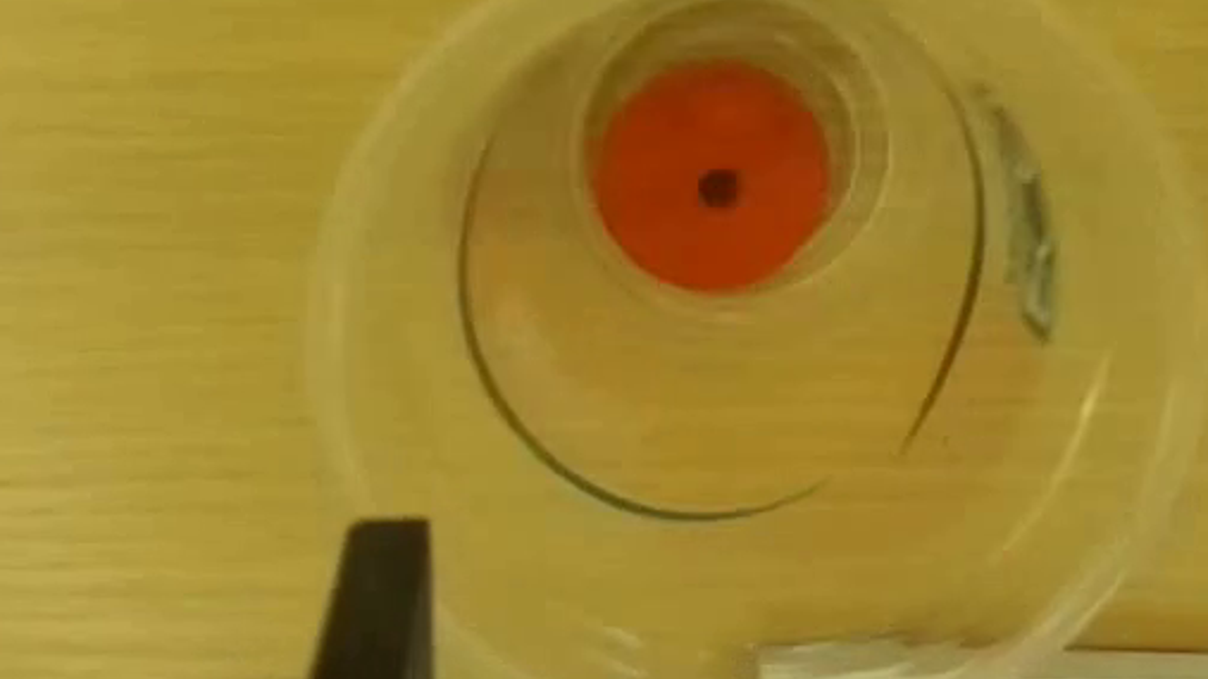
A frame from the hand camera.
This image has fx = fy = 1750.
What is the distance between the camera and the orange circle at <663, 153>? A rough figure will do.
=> Approximately 25cm
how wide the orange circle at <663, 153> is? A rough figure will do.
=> Approximately 3cm
